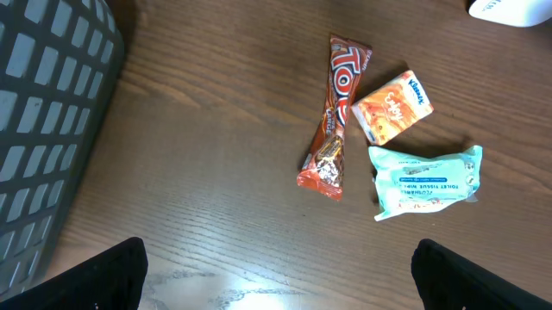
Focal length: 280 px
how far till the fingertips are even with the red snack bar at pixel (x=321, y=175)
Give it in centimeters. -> 19.0 centimeters.
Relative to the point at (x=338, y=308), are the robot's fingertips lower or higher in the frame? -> Higher.
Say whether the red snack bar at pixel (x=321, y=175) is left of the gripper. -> Nope.
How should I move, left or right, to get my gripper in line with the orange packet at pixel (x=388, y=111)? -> Right.
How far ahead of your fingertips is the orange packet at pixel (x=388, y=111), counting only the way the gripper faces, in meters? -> 0.217 meters.
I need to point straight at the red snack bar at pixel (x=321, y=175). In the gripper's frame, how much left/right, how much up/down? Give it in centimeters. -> 4.6 centimeters right; 7.9 centimeters down.
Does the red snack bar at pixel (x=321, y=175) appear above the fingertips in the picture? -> Yep.
